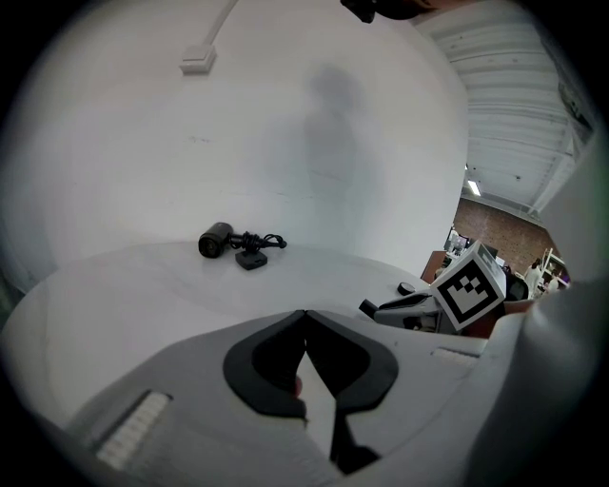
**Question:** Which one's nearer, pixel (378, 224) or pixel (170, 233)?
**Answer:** pixel (170, 233)

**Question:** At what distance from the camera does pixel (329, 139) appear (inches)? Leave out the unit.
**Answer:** 16.8

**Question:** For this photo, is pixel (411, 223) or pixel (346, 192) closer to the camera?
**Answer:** pixel (346, 192)

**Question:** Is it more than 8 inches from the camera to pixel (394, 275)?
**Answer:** Yes.

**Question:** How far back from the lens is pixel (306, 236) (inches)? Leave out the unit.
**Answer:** 21.4

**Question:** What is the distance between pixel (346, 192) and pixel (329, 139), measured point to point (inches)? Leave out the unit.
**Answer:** 8.1

